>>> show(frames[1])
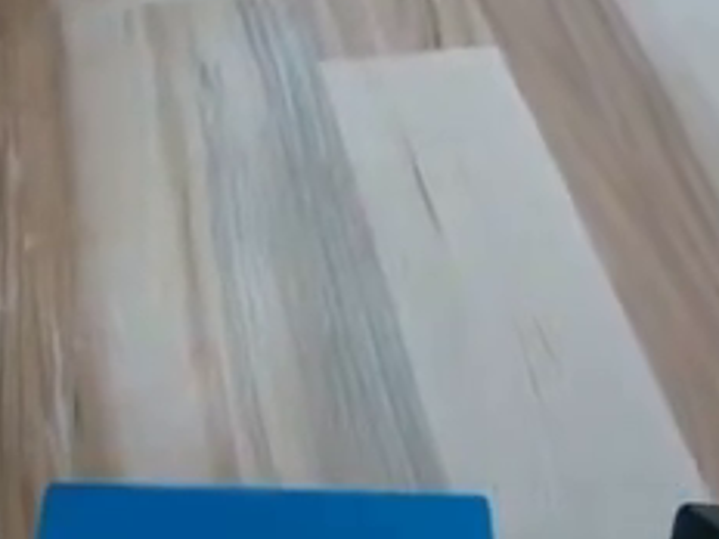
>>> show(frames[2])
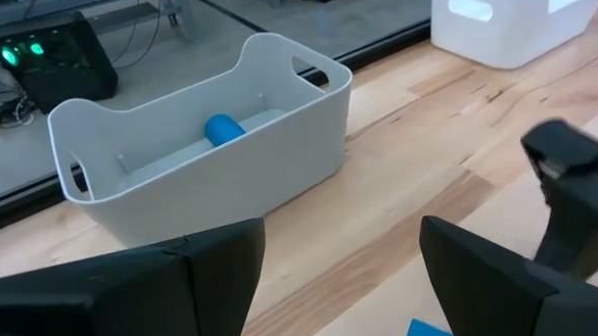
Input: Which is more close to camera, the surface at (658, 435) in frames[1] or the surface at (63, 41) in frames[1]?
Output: The surface at (658, 435) in frames[1]
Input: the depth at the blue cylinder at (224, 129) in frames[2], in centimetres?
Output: Roughly 31.6 cm
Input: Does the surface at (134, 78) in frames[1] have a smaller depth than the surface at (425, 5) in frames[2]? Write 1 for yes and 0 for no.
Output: 1
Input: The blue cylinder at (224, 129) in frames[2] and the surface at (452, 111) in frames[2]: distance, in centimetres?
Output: Roughly 22.6 cm
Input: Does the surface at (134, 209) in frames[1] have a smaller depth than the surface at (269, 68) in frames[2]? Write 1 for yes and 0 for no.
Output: 1
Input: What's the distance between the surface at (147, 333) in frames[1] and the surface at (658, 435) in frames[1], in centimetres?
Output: Roughly 9.3 cm
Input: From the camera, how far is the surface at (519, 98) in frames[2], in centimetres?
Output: Roughly 33.2 cm
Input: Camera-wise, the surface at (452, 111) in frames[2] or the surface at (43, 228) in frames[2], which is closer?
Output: The surface at (43, 228) in frames[2]
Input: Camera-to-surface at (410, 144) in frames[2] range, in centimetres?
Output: Roughly 29.9 cm
